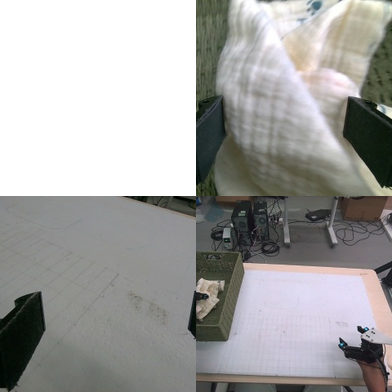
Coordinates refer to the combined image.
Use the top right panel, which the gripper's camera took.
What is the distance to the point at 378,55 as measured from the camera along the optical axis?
172 mm

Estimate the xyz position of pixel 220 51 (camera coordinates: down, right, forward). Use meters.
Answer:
(-0.041, -0.064, 0.145)

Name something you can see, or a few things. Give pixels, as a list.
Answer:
- cream cloth (286,101)

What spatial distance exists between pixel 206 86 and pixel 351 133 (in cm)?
10.9

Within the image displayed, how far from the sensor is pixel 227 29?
152 millimetres

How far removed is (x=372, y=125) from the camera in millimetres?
85

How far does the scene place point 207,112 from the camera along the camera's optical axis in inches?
3.00

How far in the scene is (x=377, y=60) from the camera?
0.558 feet

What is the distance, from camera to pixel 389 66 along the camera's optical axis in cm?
17.0

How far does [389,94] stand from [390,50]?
44mm

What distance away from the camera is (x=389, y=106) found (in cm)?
15.7

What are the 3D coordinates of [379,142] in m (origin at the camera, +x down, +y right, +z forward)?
(0.019, 0.035, 0.080)

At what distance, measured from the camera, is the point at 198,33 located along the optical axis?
0.148 meters
